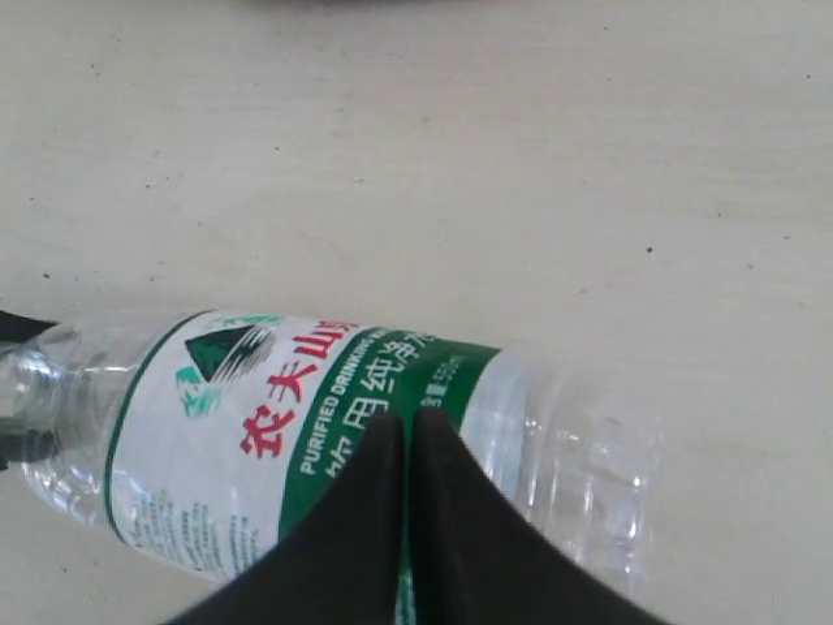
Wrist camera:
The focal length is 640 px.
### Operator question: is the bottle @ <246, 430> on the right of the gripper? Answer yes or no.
No

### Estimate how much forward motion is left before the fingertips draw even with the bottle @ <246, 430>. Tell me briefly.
1.8 centimeters or so.

